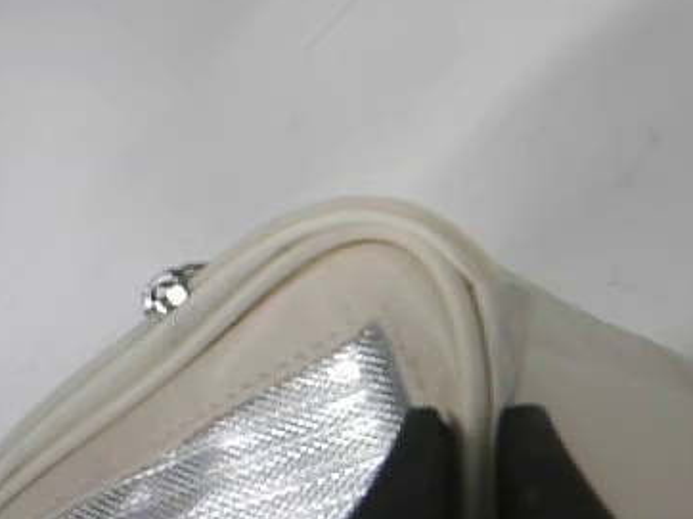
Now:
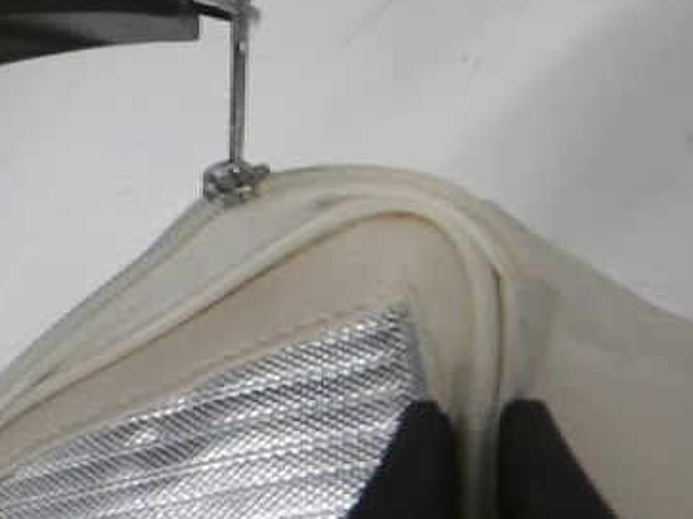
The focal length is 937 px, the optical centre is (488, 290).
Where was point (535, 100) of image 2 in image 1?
[489, 124]
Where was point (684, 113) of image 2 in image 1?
[636, 129]
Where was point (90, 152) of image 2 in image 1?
[42, 201]
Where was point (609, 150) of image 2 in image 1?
[566, 169]
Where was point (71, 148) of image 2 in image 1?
[22, 199]
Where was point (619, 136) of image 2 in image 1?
[574, 155]
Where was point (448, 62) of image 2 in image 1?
[400, 91]
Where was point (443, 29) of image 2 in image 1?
[392, 59]
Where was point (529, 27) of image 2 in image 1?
[478, 53]
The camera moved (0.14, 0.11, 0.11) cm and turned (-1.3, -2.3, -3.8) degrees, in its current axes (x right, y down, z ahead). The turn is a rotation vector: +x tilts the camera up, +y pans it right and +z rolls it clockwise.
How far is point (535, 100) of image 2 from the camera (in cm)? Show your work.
In image 1: (489, 124)
Lens distortion: small
Without the rotation = (489, 124) rotated by (1.3, 2.3, 3.8) degrees = (538, 103)
Parallax in x = 538 - 535 = 3 px, too small to triangulate
Estimated depth: about 30.4 cm
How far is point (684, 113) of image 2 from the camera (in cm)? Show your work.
In image 1: (636, 129)
Lens distortion: small
Without the rotation = (636, 129) rotated by (1.3, 2.3, 3.8) degrees = (687, 117)
Parallax in y = 117 - 113 = 4 px, too small to triangulate
Estimated depth: about 27.3 cm
